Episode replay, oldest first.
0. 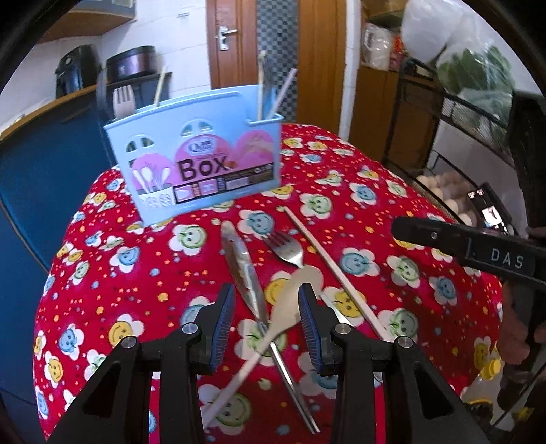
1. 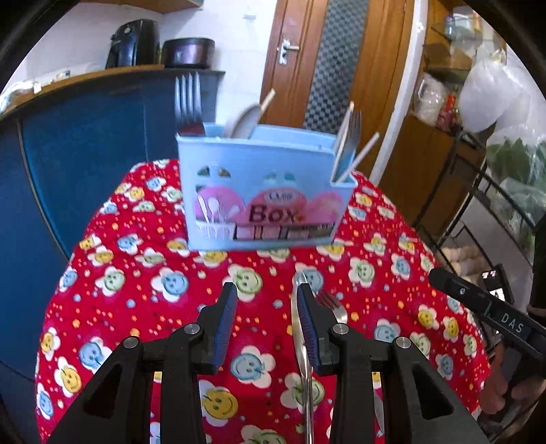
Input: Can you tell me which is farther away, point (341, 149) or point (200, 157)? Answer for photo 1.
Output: point (341, 149)
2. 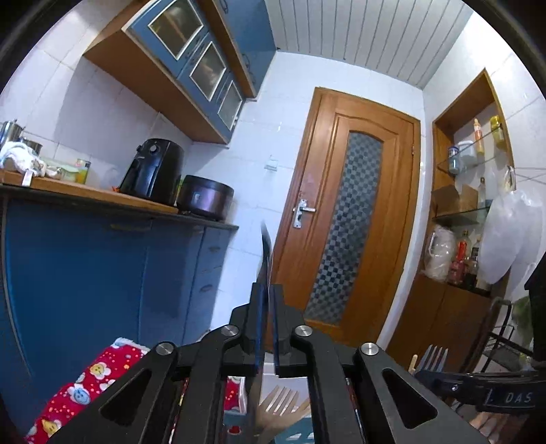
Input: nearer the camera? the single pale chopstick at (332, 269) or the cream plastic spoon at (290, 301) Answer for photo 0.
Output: the cream plastic spoon
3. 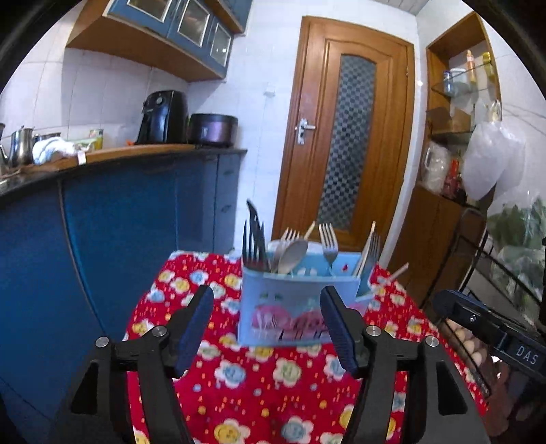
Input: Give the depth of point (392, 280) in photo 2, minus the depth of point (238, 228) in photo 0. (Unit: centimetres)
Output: 97.0 centimeters
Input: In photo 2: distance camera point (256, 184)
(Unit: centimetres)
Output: 133.9 centimeters
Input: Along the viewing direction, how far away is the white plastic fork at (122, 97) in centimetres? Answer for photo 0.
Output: 16.1 centimeters
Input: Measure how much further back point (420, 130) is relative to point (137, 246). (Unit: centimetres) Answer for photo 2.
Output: 62.9 centimeters
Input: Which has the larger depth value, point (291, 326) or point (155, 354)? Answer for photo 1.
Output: point (291, 326)
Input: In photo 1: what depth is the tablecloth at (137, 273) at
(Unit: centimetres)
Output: 19.1 centimeters
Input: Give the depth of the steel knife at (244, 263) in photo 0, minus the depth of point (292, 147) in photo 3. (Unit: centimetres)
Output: -111.5 centimeters
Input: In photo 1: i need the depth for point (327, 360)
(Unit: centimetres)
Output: 6.6 centimeters
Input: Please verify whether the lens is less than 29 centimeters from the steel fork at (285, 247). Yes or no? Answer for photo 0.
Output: yes
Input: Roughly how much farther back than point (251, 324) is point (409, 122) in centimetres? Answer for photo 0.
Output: 48.4 centimeters
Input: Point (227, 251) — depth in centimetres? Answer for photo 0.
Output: 19.1 centimeters
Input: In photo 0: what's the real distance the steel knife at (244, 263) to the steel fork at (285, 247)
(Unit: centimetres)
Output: 4.0 centimeters
